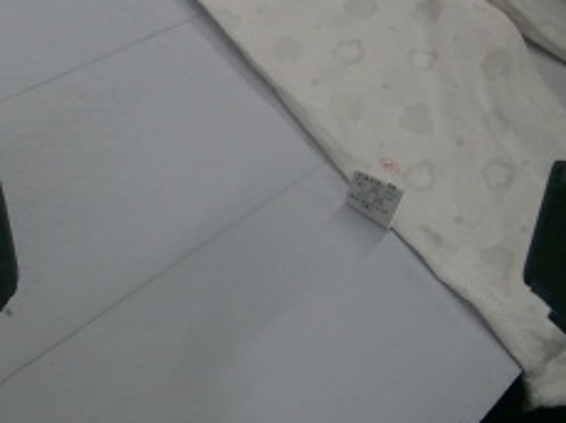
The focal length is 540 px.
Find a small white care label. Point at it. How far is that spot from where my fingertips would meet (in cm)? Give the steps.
Where the fingertips would meet: at (255, 206), depth ≈ 10.8 cm
Small white care label: at (376, 196), depth ≈ 20.0 cm
Forward = object depth - fingertip depth = 20.0 - 10.8 = 9.2 cm
Right of the fingertips ≈ 4.9 cm
Down from the fingertips ≈ -0.8 cm
Distance = √(forward² + right² + down²) = √(9.2² + 4.9² + (-0.8)²) = 10.5 cm
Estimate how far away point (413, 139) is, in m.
0.232
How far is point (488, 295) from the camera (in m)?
0.203
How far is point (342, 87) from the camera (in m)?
0.238
